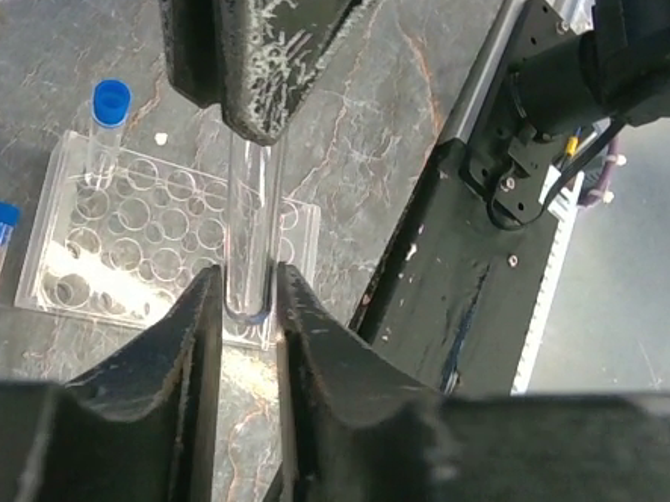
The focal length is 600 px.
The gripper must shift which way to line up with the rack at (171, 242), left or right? Left, that's it.
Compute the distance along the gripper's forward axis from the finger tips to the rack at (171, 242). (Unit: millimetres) It's 97 millimetres.
